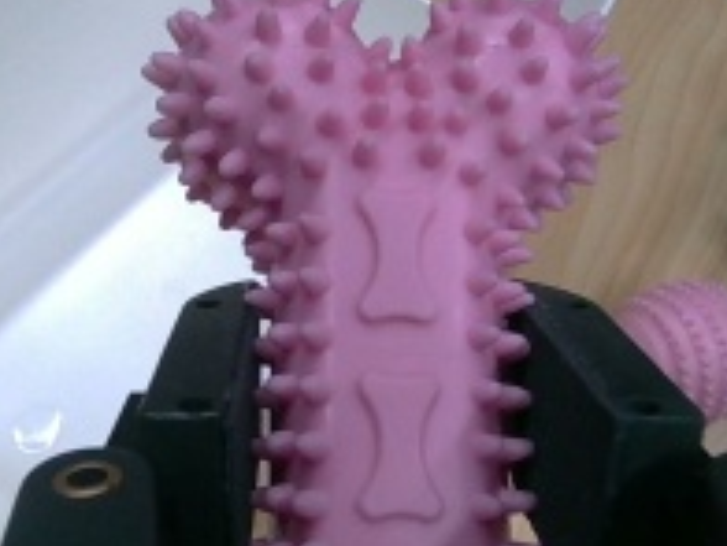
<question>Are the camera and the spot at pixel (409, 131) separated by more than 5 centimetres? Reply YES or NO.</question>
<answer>YES.</answer>
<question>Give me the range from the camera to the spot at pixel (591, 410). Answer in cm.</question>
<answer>Approx. 8 centimetres.</answer>
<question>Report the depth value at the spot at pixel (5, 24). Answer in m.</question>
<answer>Approx. 0.28 metres.</answer>
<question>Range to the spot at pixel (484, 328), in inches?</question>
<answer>Approx. 4 inches.</answer>
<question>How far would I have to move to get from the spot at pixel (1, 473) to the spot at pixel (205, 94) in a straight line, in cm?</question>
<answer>Approx. 24 centimetres.</answer>
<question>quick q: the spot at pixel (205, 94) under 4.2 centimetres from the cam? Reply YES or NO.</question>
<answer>NO.</answer>
